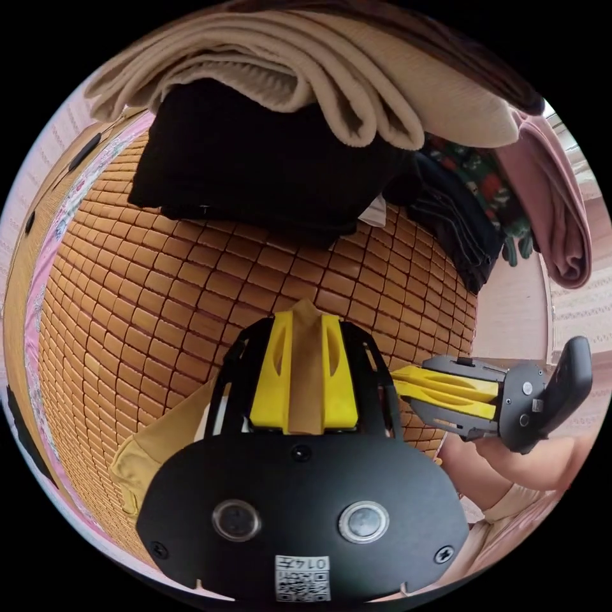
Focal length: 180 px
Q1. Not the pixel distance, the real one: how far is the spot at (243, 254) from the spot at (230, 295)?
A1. Approximately 5.3 cm

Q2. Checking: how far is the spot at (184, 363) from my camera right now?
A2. Approximately 17.8 cm

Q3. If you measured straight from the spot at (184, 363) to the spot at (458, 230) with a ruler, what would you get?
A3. Approximately 45.8 cm

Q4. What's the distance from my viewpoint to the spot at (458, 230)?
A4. Approximately 22.9 cm

